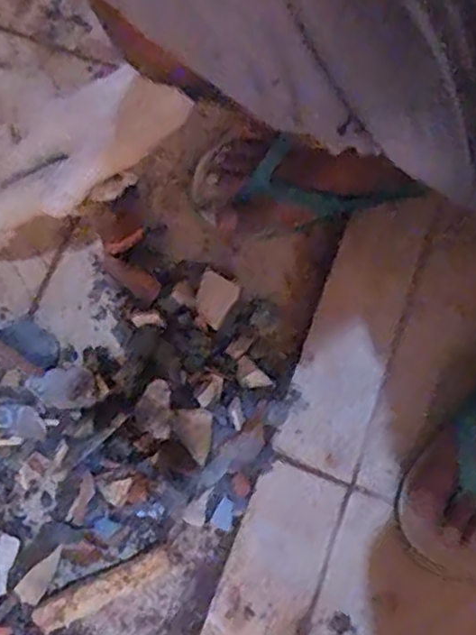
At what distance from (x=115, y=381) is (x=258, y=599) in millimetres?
225

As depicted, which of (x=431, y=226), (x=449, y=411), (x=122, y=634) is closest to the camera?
(x=122, y=634)

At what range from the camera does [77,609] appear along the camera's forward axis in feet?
1.780

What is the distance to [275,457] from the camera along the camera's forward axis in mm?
599

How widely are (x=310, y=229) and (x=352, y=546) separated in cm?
29.6

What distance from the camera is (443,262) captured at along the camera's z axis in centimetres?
67.0

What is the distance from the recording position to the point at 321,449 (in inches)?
23.83

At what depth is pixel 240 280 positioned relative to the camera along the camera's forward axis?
63.9 centimetres

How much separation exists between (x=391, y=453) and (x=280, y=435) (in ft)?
0.327

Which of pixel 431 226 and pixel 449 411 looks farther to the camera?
pixel 431 226

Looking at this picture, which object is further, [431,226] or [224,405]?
[431,226]

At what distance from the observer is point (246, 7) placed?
27.4 centimetres

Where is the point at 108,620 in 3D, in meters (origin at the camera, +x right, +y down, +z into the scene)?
(-0.110, 0.257, 0.557)

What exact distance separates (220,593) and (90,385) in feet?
0.684

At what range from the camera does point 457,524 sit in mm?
569

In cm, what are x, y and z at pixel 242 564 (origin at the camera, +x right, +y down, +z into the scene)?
(0.3, 21.3, 57.3)

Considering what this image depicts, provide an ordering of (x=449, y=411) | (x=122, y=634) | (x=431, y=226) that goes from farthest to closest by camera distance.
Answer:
(x=431, y=226), (x=449, y=411), (x=122, y=634)

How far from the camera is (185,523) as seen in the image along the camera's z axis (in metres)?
0.580

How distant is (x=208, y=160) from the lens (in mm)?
669

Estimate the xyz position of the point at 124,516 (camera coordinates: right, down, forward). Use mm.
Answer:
(-98, 172, 570)

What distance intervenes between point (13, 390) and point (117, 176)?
222mm

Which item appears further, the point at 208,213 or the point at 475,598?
the point at 208,213

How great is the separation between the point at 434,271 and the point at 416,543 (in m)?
0.258
